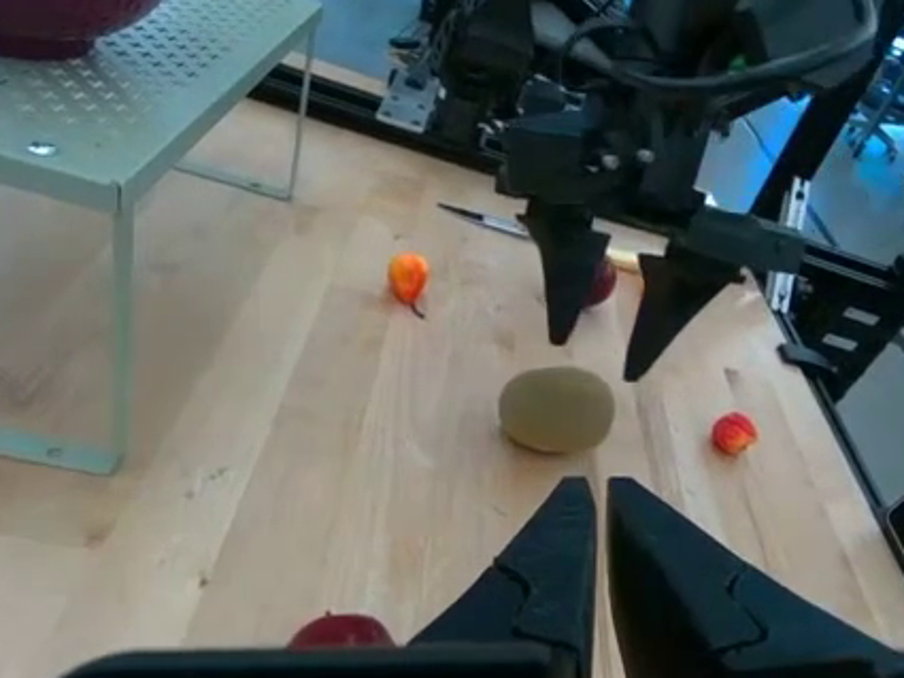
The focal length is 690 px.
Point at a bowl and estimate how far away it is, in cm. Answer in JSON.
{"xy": [11, 24], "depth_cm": 25.7}
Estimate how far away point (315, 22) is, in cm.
48.8
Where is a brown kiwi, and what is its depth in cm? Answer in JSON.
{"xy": [556, 404], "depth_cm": 42.4}
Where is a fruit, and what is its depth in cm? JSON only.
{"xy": [734, 430], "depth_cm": 49.5}
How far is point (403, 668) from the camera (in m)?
0.035
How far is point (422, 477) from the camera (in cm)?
39.2
